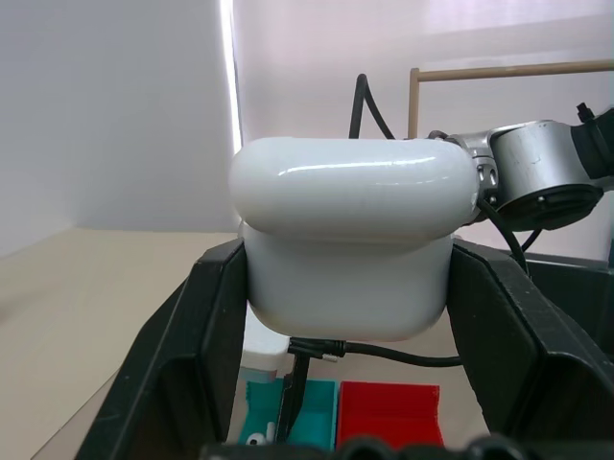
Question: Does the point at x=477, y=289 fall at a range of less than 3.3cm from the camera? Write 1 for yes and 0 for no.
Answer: 0

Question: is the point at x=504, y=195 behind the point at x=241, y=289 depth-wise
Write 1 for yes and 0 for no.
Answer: 1

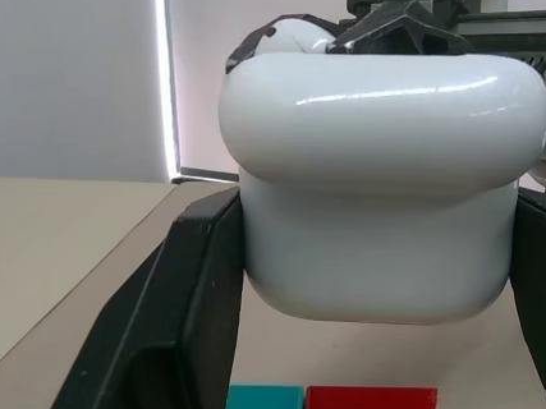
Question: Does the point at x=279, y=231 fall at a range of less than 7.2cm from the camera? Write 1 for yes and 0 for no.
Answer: 0

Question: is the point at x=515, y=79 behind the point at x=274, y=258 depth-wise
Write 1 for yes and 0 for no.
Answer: 0

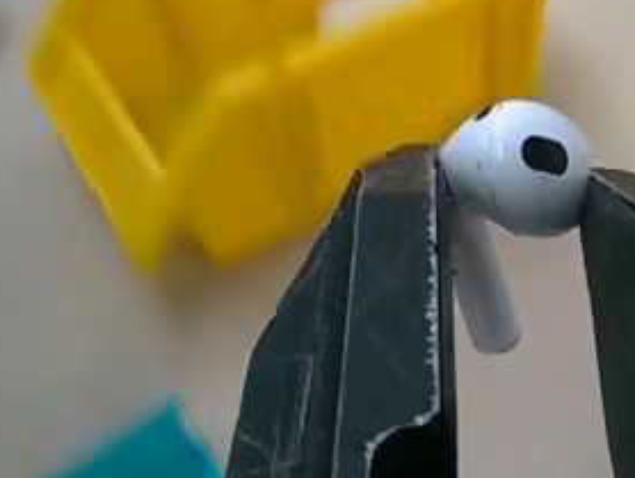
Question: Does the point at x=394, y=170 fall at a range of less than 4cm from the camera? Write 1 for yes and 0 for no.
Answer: 0

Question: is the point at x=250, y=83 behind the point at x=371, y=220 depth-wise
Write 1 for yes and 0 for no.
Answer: 1

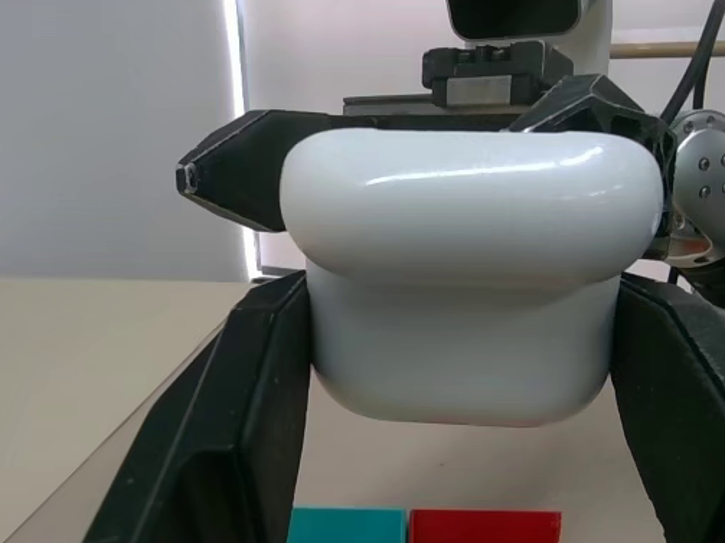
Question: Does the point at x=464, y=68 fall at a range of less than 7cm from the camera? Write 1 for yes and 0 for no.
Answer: 0

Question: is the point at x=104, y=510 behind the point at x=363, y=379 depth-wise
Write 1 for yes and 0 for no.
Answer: 0

